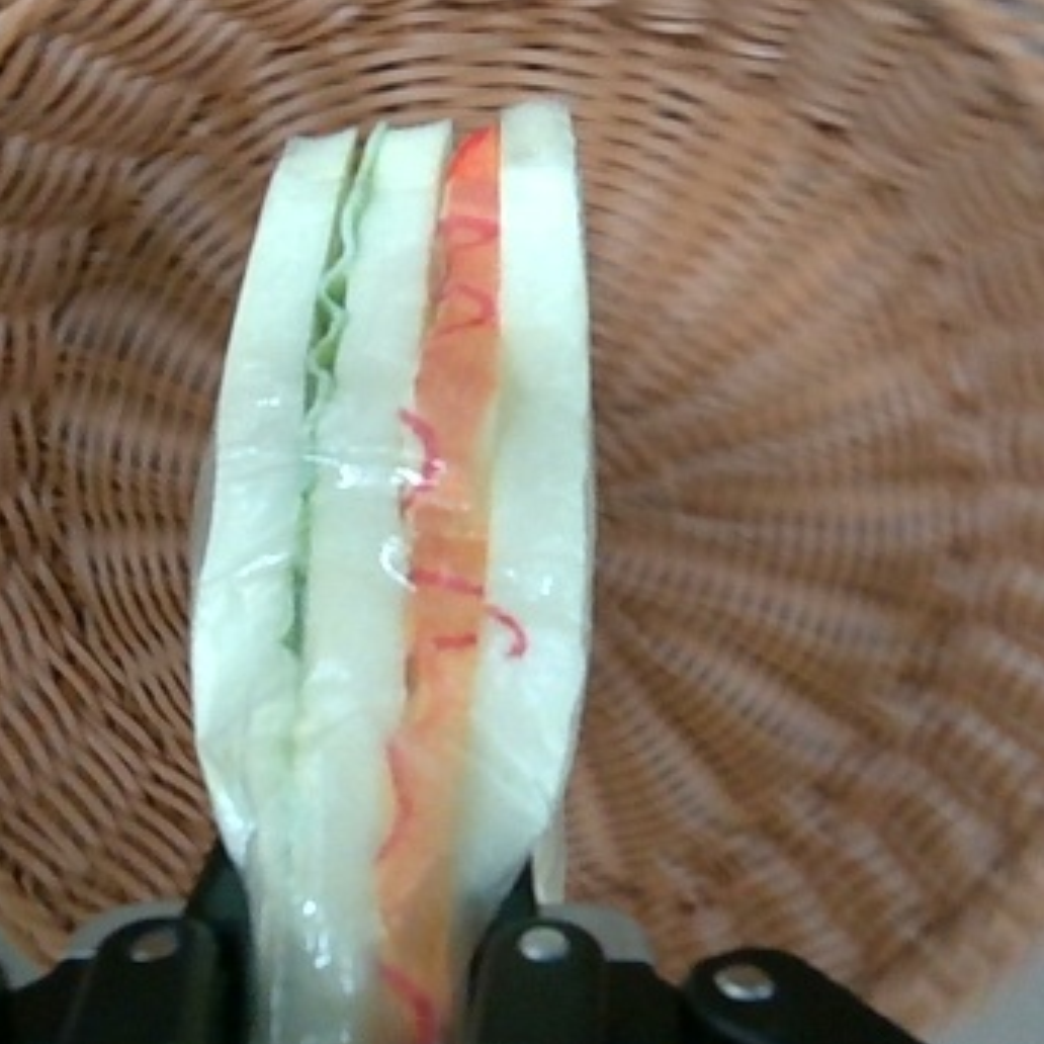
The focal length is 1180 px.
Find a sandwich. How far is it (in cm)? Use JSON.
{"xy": [393, 644], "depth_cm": 13.5}
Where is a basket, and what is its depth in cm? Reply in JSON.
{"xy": [951, 459], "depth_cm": 26.4}
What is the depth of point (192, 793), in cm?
29.9
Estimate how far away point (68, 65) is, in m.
0.23
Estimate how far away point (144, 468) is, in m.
0.28
